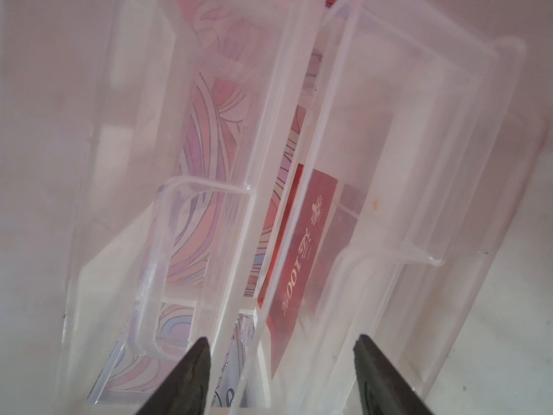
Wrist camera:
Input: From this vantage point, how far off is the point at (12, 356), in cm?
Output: 10.2 centimeters
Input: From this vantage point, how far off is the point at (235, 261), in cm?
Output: 11.5 centimeters
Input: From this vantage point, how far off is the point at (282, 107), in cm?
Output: 10.1 centimeters
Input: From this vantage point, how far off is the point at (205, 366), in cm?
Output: 9.0 centimeters
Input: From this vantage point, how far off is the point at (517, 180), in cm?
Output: 13.2 centimeters
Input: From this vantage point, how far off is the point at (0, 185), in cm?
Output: 8.6 centimeters
